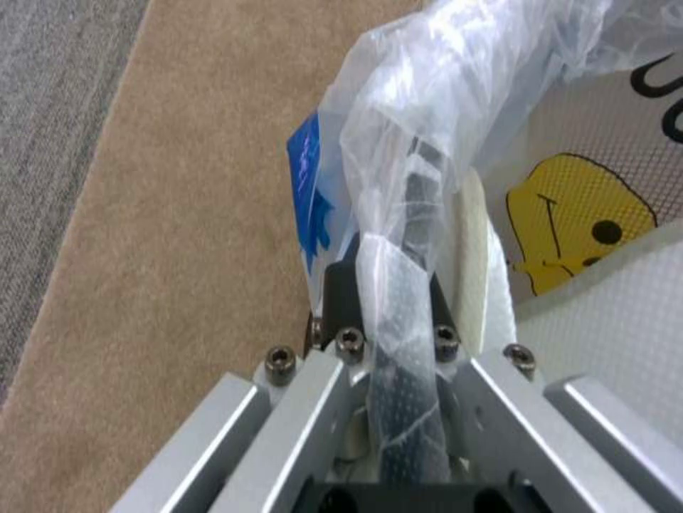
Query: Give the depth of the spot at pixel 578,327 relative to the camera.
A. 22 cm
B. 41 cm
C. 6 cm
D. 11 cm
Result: A. 22 cm
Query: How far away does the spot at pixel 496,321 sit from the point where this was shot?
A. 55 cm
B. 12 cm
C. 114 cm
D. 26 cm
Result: B. 12 cm
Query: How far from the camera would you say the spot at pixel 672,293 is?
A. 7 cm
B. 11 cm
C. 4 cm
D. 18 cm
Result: D. 18 cm
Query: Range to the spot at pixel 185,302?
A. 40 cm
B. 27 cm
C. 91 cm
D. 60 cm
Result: A. 40 cm
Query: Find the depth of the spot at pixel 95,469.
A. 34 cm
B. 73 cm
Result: A. 34 cm
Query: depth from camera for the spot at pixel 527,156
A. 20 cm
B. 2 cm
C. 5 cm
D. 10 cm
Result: A. 20 cm
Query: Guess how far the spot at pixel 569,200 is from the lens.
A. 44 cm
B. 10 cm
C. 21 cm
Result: C. 21 cm
